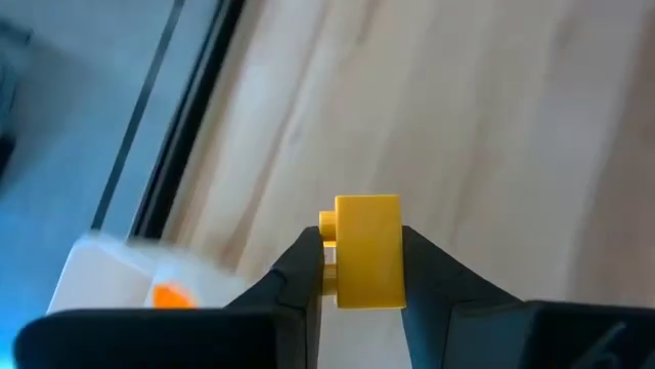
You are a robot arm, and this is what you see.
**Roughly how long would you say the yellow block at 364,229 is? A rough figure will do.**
0.03 m

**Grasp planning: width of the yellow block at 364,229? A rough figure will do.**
0.02 m

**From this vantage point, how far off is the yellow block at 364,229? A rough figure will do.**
0.10 m

